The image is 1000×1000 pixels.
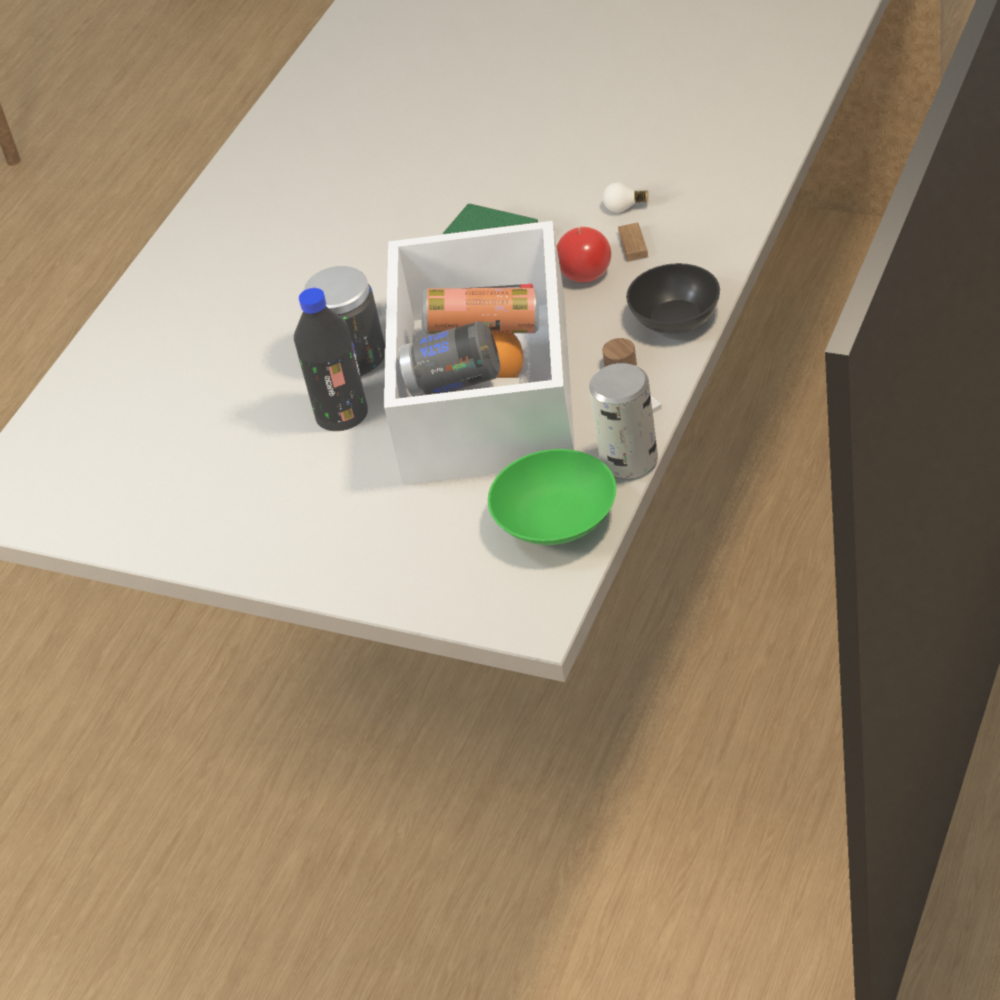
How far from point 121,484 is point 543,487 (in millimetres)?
508

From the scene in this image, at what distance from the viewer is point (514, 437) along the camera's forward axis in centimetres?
242.4

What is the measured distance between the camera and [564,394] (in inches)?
93.73

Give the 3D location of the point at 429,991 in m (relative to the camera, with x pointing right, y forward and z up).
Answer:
(-0.089, 2.722, -0.621)

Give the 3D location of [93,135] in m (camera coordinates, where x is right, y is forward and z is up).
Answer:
(-0.797, 4.222, 0.714)

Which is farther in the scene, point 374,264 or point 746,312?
point 746,312

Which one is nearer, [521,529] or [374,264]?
[521,529]

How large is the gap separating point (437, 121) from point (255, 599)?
895mm

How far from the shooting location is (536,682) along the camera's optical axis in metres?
3.061

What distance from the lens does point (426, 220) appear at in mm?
2823

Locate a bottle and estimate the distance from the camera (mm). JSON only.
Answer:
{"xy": [329, 364], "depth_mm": 2480}

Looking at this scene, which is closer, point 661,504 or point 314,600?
point 314,600

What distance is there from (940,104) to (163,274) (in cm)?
118.2

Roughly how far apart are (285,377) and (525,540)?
460 millimetres

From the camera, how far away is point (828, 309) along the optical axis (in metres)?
3.545

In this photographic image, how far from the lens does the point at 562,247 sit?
2653mm

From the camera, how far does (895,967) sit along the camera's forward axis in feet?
8.441

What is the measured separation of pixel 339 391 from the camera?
8.236ft
